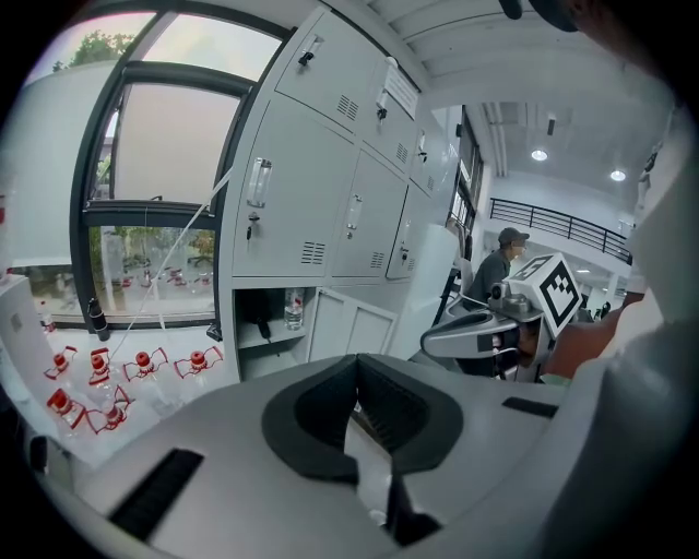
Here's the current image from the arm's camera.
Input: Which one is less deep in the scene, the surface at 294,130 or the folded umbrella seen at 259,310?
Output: the surface at 294,130
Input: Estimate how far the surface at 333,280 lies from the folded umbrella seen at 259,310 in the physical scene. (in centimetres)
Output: 38.1 centimetres
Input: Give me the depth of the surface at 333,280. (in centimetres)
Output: 55.5 centimetres
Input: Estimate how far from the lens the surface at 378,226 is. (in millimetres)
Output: 617 millimetres
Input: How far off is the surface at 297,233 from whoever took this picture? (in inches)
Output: 16.5 inches
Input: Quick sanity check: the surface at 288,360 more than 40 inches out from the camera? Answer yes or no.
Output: no
